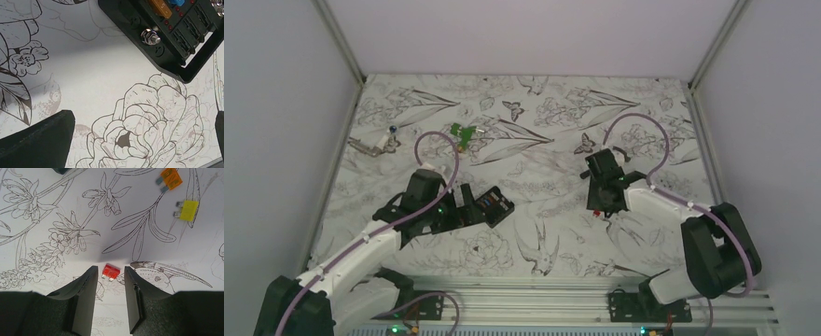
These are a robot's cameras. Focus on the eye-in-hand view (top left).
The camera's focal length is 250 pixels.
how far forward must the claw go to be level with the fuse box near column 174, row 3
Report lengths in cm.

6.4

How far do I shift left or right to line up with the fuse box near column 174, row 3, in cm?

2.5 to the right

